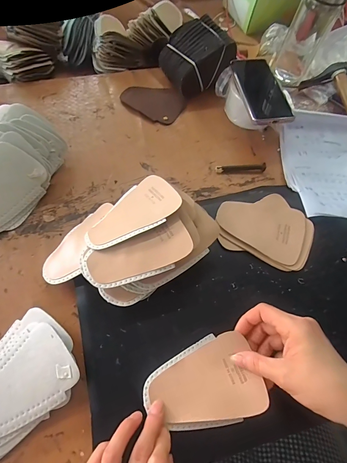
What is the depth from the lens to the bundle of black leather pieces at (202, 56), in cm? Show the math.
Edges: (171, 84), (226, 32)
Physical size parallel to the image plane: about 15.1 cm
Apparent size = sqrt((226 - 171)^2 + (84 - 32)^2) = 76 px
Focal length: about 280 px
Distance from the camera = focal length * physical size / apparent size = 280 * 15.1 / 76 = 55.6 cm
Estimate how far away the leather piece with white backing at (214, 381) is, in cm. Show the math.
Edges: (143, 391), (250, 349)
Physical size parallel to the image plane: about 12.8 cm
Apparent size = sqrt((250 - 143)^2 + (391 - 349)^2) = 115 px
Distance from the camera = focal length * physical size / apparent size = 280 * 12.8 / 115 = 31.2 cm
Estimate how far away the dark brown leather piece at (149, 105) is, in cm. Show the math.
Edges: (120, 100), (186, 102)
Physical size parallel to the image plane: about 13.3 cm
Apparent size = sqrt((186 - 120)^2 + (102 - 100)^2) = 66 px
Distance from the camera = focal length * physical size / apparent size = 280 * 13.3 / 66 = 56.4 cm
